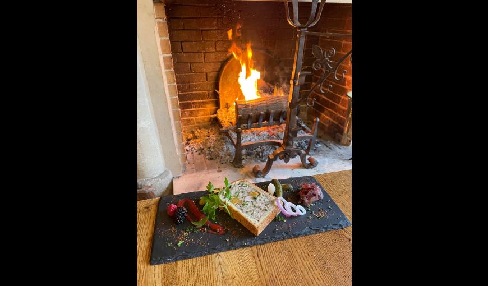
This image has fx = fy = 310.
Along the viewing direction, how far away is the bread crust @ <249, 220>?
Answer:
roughly 46.5 centimeters
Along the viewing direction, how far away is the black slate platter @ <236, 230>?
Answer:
roughly 47.3 centimeters
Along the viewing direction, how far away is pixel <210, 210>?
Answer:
roughly 49.3 centimeters
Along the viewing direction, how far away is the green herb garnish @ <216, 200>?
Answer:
roughly 49.6 centimeters
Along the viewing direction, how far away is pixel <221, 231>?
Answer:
roughly 46.8 centimeters
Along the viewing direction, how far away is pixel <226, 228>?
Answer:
roughly 47.5 centimeters
